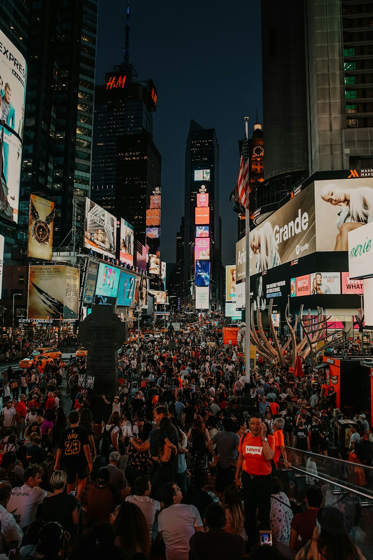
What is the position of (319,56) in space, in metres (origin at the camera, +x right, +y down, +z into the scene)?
(20.16, -33.75, 53.56)

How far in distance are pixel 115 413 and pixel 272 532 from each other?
3.47 m

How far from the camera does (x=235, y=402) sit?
1134 cm

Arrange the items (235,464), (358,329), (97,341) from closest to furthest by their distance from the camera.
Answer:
(235,464)
(97,341)
(358,329)

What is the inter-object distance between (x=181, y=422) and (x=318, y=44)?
63.0 metres

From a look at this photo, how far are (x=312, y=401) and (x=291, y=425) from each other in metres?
3.57

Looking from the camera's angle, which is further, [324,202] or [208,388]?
[324,202]

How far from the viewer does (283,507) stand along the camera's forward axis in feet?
15.4

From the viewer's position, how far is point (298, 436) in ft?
28.9

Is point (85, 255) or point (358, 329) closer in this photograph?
point (358, 329)

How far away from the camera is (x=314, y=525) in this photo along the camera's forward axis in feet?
12.6

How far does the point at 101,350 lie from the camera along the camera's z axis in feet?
38.4

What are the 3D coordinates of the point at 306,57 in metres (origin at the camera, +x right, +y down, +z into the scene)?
(22.10, -41.06, 65.50)

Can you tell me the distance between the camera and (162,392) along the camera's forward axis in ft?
41.0

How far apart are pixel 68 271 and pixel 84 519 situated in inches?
1640

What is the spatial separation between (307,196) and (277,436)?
37695 mm

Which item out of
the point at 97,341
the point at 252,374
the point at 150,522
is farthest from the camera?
the point at 252,374

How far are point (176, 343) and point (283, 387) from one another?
64.2 ft

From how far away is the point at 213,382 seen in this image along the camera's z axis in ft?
46.5

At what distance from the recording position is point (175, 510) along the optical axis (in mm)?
3725

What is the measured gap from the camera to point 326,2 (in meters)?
53.8

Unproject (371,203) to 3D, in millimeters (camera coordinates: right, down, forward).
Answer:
(19732, -8127, 37750)

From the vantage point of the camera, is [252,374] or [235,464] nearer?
[235,464]
